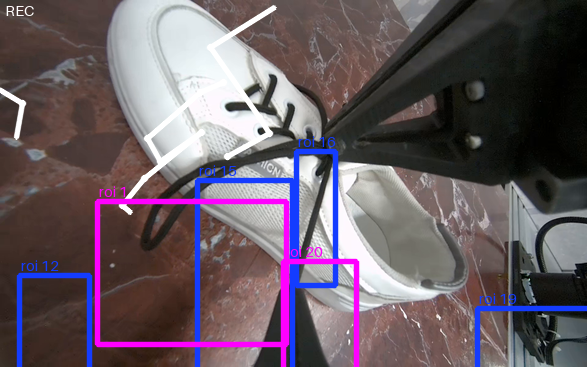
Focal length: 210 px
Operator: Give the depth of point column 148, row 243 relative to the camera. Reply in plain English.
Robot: Seen from the camera, point column 148, row 243 lies at a depth of 11.2 centimetres.
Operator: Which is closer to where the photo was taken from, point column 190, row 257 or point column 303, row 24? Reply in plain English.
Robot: Between point column 190, row 257 and point column 303, row 24, the one more in the foreground is point column 190, row 257.
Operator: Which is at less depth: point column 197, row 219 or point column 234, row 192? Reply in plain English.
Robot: Looking at point column 197, row 219 and point column 234, row 192, what sits nearer the lens is point column 234, row 192.
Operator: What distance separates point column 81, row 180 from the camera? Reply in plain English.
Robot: The camera is separated from point column 81, row 180 by 10.6 centimetres.
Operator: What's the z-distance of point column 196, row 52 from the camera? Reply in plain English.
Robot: The image puts point column 196, row 52 at a depth of 10.9 centimetres.
